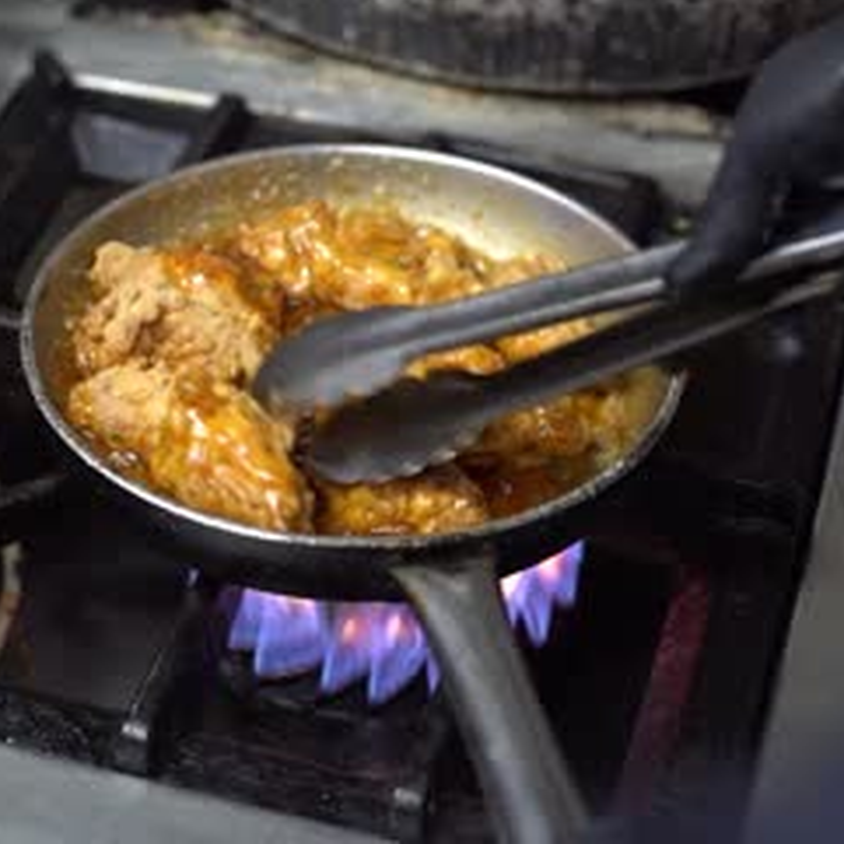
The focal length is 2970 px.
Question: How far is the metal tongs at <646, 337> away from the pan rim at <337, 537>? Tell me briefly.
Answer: Close to 13 cm.

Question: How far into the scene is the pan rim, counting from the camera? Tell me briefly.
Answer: It's about 103 cm away.

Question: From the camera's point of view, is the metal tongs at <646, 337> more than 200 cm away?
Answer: no

